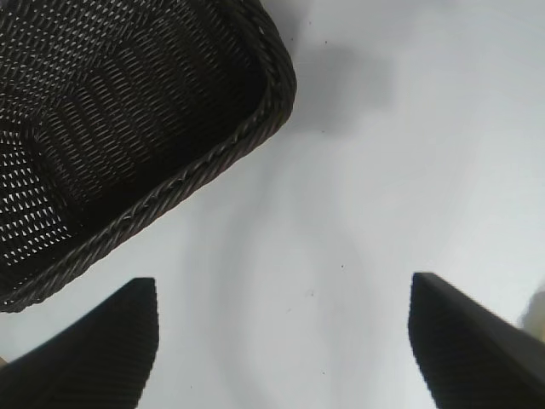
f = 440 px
the point at <143, 203> depth estimate (cm) = 28.2
depth order the point at <197, 12> vs the point at <497, 255> - farther = point at <197, 12>
measured depth of the point at <121, 29> (cm) = 34.9
